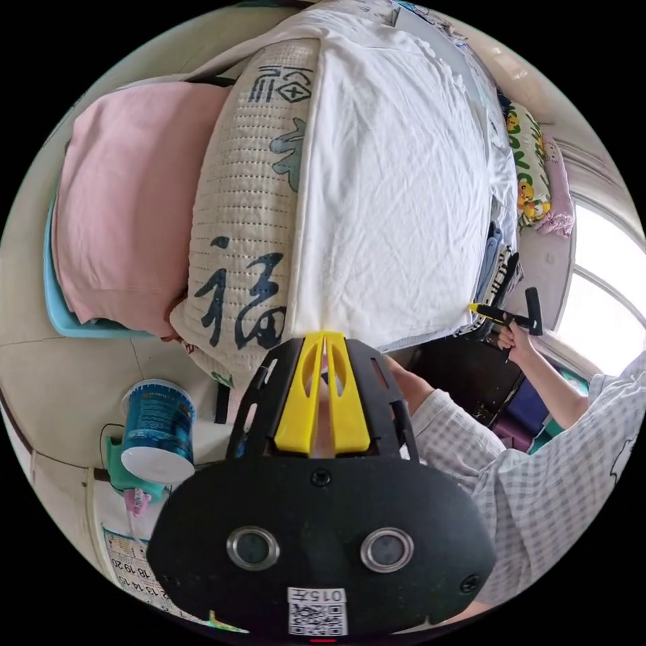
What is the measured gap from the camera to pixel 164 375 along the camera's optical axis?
19.74 inches

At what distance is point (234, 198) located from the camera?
11.3 cm

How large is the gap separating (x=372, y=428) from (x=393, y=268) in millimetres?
180

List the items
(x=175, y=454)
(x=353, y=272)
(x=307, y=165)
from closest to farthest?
1. (x=307, y=165)
2. (x=353, y=272)
3. (x=175, y=454)

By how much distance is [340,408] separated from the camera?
0.07 m

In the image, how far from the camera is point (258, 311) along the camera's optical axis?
150mm

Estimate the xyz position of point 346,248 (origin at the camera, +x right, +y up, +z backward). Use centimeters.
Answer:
(1.9, 7.1, -15.7)

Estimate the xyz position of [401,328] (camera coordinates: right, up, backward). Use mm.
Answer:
(109, 1, -256)

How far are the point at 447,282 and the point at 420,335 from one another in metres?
0.11

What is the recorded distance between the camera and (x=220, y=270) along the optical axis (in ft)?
0.44

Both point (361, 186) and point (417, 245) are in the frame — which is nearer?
point (361, 186)

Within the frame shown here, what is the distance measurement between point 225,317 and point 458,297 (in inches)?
16.34

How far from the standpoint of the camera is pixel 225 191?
110mm

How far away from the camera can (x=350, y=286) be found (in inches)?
6.93

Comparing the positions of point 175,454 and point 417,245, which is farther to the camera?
point 175,454

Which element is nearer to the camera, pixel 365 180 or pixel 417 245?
pixel 365 180

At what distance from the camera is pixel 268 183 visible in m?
0.11

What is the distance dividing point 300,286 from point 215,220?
8.9 centimetres

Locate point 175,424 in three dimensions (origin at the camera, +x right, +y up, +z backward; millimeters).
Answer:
(-458, -292, -425)

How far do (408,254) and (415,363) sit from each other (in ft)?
5.49

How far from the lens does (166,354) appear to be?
0.49 metres

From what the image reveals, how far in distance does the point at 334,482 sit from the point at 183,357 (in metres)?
0.69

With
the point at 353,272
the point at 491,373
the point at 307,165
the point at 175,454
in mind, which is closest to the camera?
the point at 307,165
